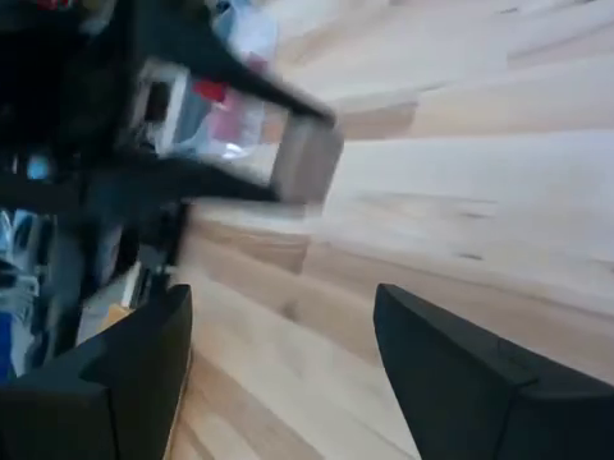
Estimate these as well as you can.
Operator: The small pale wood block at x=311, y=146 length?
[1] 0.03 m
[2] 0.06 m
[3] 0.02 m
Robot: 1
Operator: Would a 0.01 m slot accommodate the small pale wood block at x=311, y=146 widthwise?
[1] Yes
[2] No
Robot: 2
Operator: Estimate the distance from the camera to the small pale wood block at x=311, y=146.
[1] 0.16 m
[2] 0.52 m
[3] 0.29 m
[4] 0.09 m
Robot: 1
